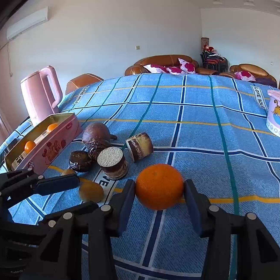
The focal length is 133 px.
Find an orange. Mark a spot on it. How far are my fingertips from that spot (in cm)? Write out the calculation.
Where the fingertips would meet: pixel (159, 184), depth ≈ 12.9 cm
Orange: pixel (159, 186), depth ≈ 10.6 cm
Forward = object depth - fingertip depth = 10.6 - 12.9 = -2.3 cm
Right of the fingertips ≈ 0.0 cm
Down from the fingertips ≈ -0.5 cm
Straight-line distance = sqrt(forward^2 + right^2 + down^2) = sqrt((-2.3)^2 + 0.0^2 + (-0.5)^2) = 2.4 cm
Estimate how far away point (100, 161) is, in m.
0.146
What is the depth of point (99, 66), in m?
1.881
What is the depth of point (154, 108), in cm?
29.9
